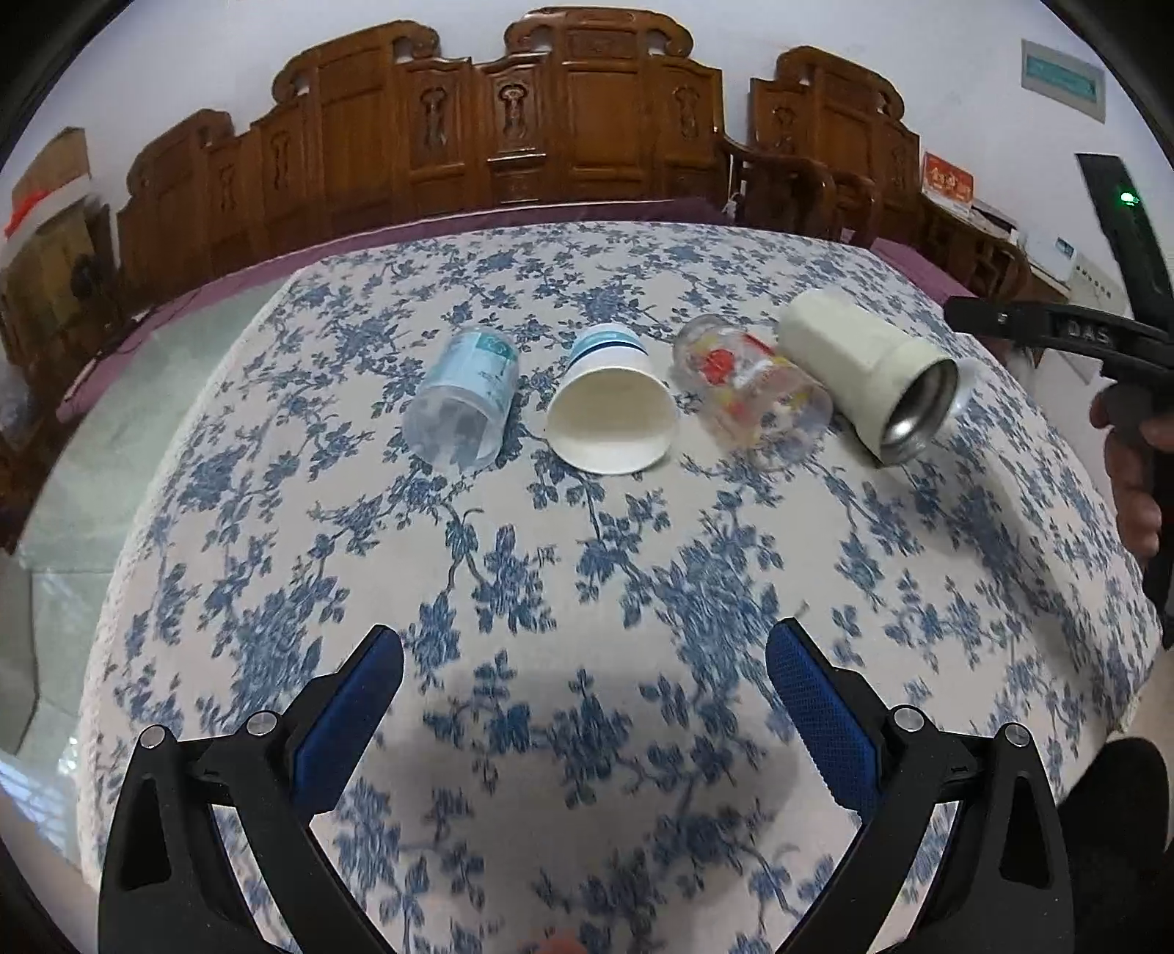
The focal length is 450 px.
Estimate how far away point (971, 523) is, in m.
0.239
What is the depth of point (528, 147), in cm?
94.9
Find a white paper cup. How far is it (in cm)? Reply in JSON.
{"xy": [613, 415], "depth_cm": 24.3}
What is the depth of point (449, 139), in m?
0.900
